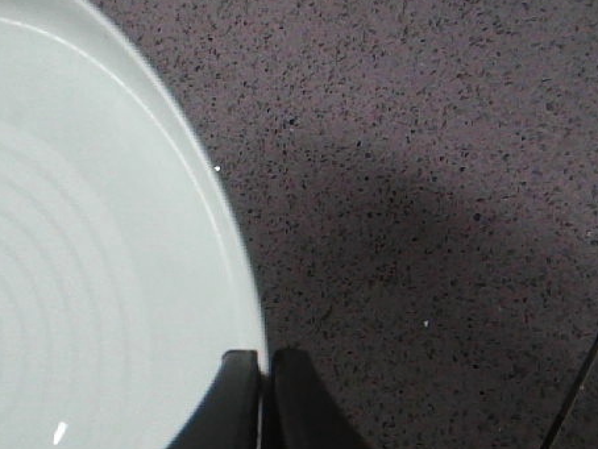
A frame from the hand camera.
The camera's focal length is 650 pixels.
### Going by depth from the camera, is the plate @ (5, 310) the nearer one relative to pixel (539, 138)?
Yes.

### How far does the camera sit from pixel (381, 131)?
Roughly 31.4 cm from the viewpoint.

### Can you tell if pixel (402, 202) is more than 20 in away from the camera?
No.

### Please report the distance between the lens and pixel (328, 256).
Depth: 30.5 cm.

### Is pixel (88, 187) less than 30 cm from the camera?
Yes.

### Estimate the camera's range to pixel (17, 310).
I'd estimate 14.6 cm.

